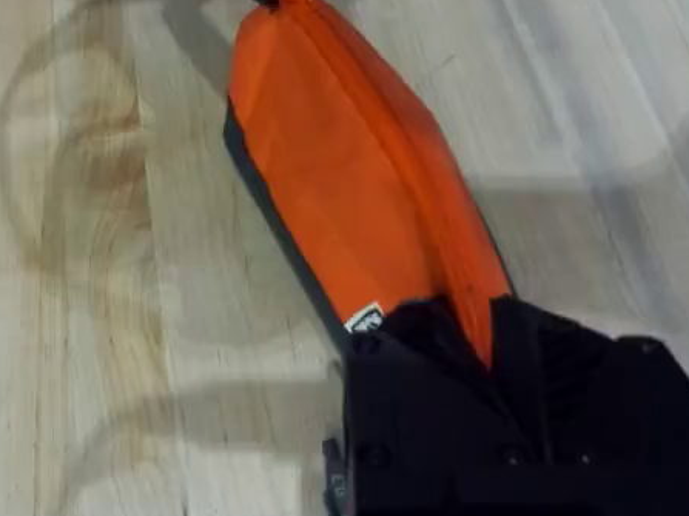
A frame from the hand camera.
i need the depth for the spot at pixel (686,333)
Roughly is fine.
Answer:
11 inches.
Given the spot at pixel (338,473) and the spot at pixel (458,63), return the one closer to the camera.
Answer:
The spot at pixel (338,473).
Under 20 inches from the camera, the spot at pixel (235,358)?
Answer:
Yep.
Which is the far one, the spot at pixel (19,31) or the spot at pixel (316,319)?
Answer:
The spot at pixel (19,31).
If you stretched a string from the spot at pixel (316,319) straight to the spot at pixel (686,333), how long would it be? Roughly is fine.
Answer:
7 inches.
